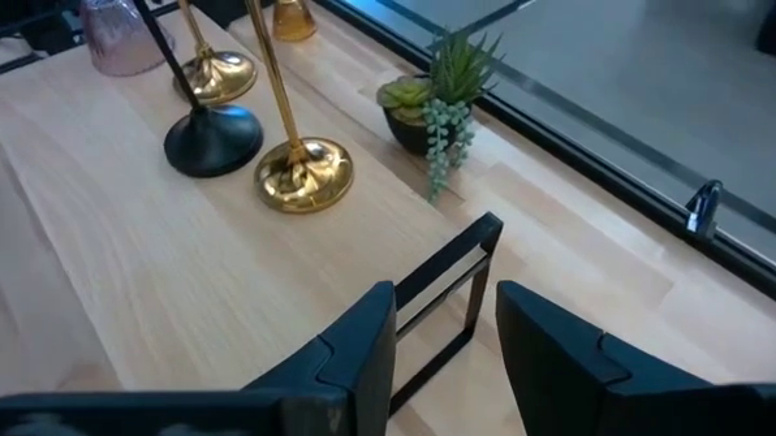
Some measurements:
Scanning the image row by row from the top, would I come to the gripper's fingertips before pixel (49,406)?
Yes.
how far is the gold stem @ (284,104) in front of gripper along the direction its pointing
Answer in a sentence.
Along the gripper's pointing direction, the gold stem @ (284,104) lies ahead of the fingertips by 6.5 inches.
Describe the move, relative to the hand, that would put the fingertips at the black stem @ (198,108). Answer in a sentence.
In gripper coordinates, the offset from the fingertips to the black stem @ (198,108) is 6.3 inches left, 1.3 inches up and 8.1 inches forward.
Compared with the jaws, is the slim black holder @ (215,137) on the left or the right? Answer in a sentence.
To line up with the slim black holder @ (215,137), the gripper must shift left.
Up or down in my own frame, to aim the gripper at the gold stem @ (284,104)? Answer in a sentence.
For pointing at the gold stem @ (284,104), the required vertical shift in the tool frame is up.
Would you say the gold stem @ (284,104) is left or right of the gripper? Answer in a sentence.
To grasp the gold stem @ (284,104), the jaws have to slide left.
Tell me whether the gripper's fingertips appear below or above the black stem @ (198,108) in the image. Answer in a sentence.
The gripper's fingertips appear below the black stem @ (198,108) in the image.
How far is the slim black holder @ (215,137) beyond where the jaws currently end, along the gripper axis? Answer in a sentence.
The approach-axis offset between the TCP and the slim black holder @ (215,137) is 7.8 inches.
